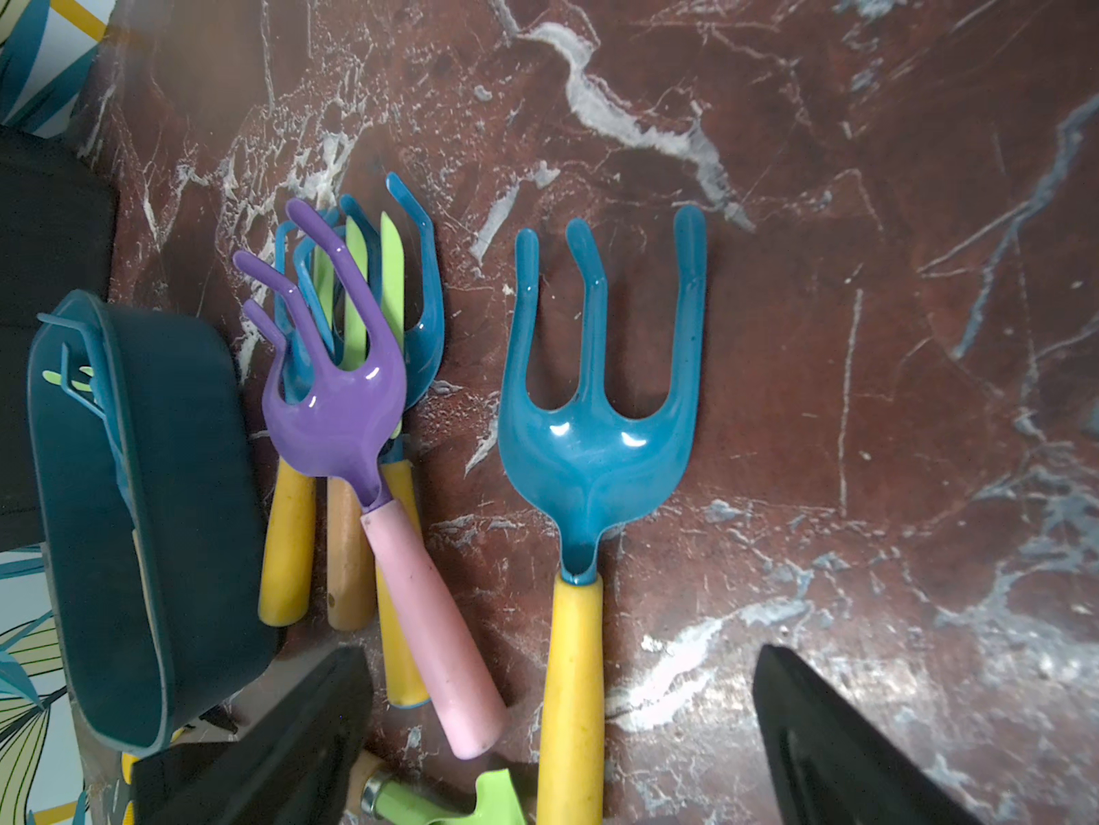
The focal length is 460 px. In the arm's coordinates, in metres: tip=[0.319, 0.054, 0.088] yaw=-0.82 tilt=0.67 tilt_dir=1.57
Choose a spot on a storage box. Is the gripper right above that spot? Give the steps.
Storage box: at (152, 498)
Going straight down, the gripper lands at: (674, 555)
Error right in the image ≈ -0.257 m
Error up in the image ≈ 0.000 m
Image right, in the arm's axes = (cos(yaw), sin(yaw)) = (cos(-0.82), sin(-0.82)) = (0.682, -0.731)
Image up, in the arm's axes = (-sin(yaw), cos(yaw)) = (0.731, 0.682)
Move = error right × image right + error up × image up = -0.257 × (0.682, -0.731) + 0.000 × (0.731, 0.682) = (-0.175, 0.188) m
New position = tip + move = (0.319, 0.054) + (-0.175, 0.188) = (0.144, 0.242) m
Length of the move = √((-0.175)² + 0.188²) = 0.257 m
Lined up (within 0.02 m)? 0.257 ≥ 0.02, so no
